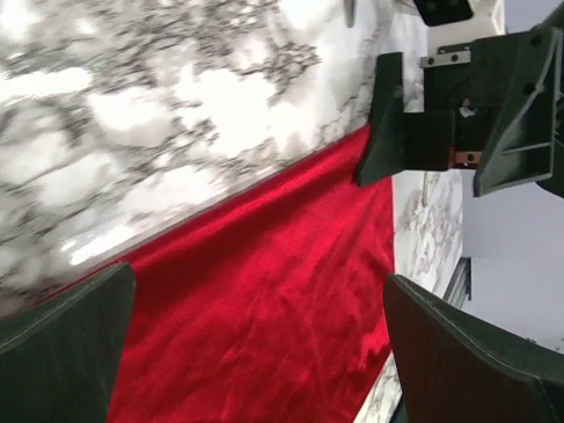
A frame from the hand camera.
Depth check: which is nearer the camera, the point at (546, 73) or the point at (7, 132)? point at (7, 132)
Quick one: the point at (262, 216) or the point at (460, 33), which is farther out from the camera? point at (460, 33)
Find the depth of the point at (370, 13). Use inches. Number only. 14.8
If I'm looking through this camera, how far away is the point at (556, 72) in inches? Number only. 12.2
Tell me how far into the scene the point at (507, 60) sits, measured from the camera. Use inches. Number only. 13.1
What's the straight distance from the point at (460, 33) over to the point at (370, 13) in inches? Number only. 2.9
